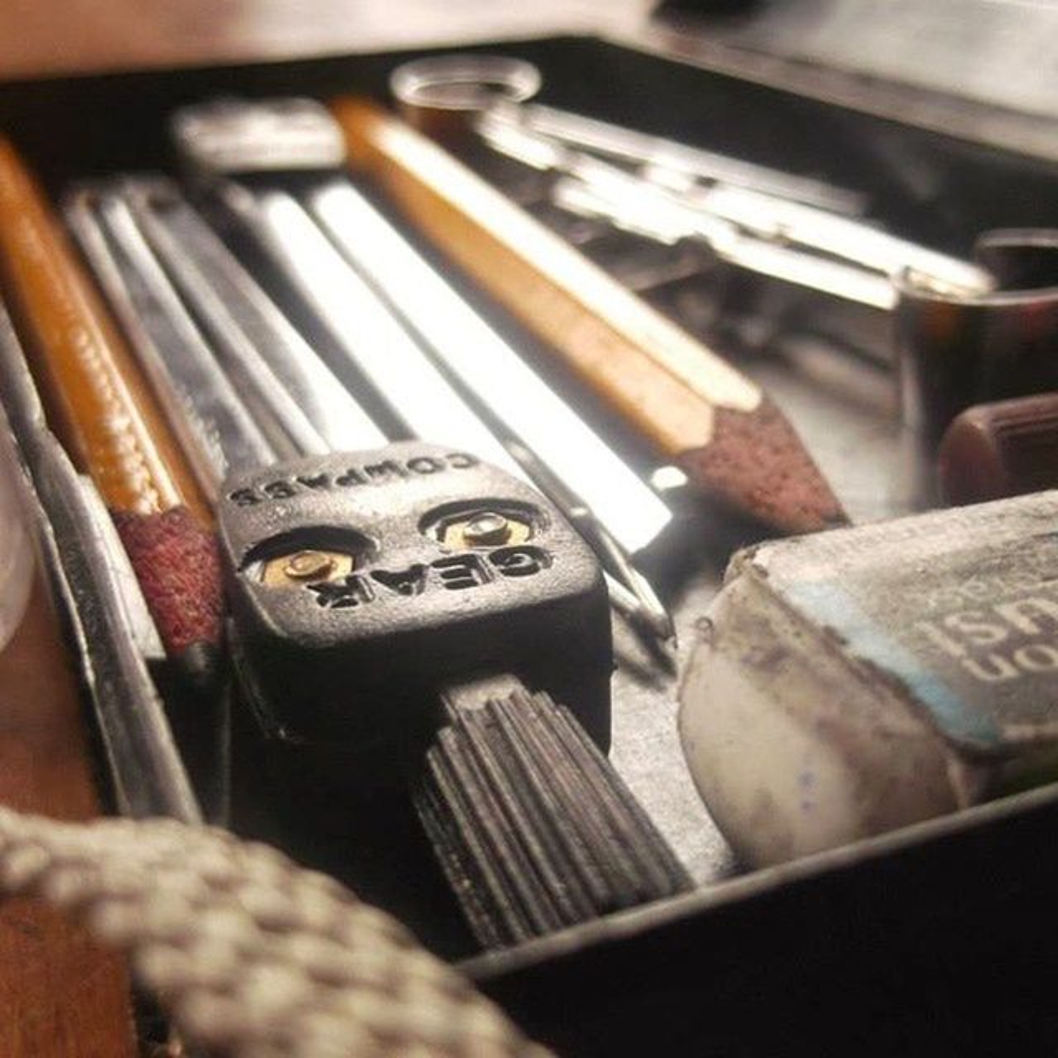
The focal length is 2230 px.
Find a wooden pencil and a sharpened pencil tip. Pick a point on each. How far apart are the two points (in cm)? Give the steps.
Wooden pencil: pixel (600, 328), depth ≈ 19.3 cm
Sharpened pencil tip: pixel (764, 471), depth ≈ 16.8 cm
Difference in the image plane ≈ 1.7 cm
Depth difference = 19.3 - 16.8 = 2.5 cm
Total distance = √(difference in the image plane² + depth difference²) = √(1.7² + 2.5²) = 3.0 cm
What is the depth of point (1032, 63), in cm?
22.4
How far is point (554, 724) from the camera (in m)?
0.135
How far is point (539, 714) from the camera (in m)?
0.136
